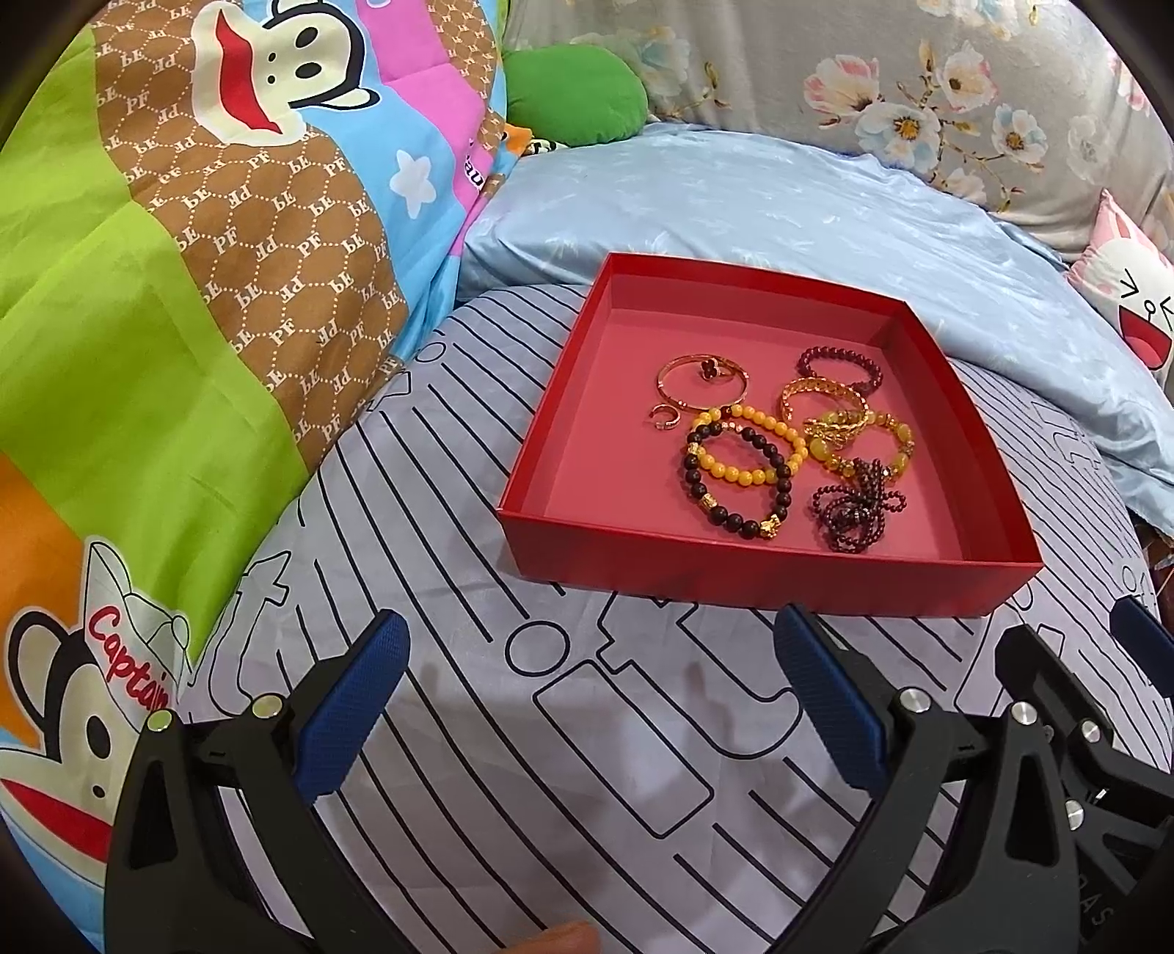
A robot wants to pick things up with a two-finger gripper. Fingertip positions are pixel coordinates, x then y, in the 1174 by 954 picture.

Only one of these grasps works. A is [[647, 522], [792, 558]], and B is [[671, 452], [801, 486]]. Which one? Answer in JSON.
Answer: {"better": "B", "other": "slips"}

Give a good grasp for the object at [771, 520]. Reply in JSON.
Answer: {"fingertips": [[663, 467], [806, 490]]}

